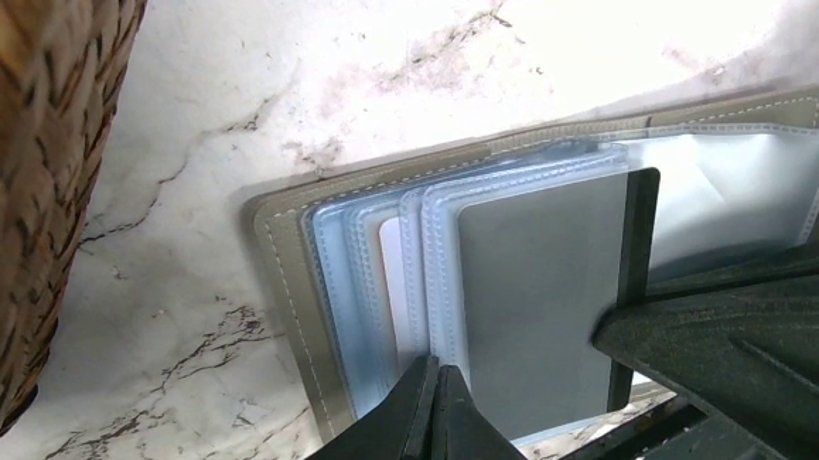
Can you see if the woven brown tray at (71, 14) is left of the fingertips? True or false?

true

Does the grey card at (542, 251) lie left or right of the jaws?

right

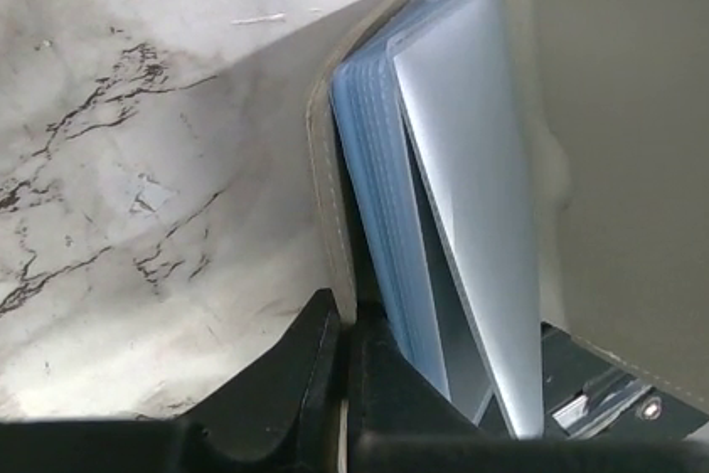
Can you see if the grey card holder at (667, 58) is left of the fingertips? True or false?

false

